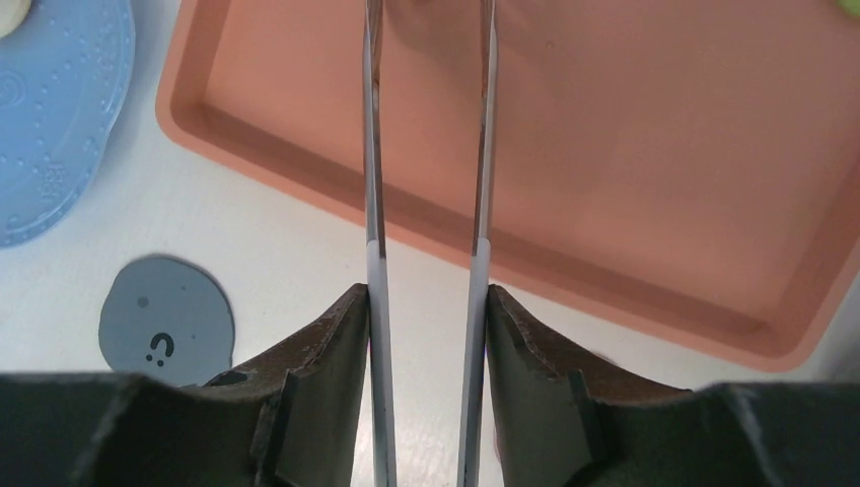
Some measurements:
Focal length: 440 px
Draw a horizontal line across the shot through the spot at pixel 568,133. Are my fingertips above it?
no

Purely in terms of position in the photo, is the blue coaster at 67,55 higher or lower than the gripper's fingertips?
higher

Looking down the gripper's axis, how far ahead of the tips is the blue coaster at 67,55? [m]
0.153 metres

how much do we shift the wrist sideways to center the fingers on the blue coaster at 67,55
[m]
left 0.202 metres

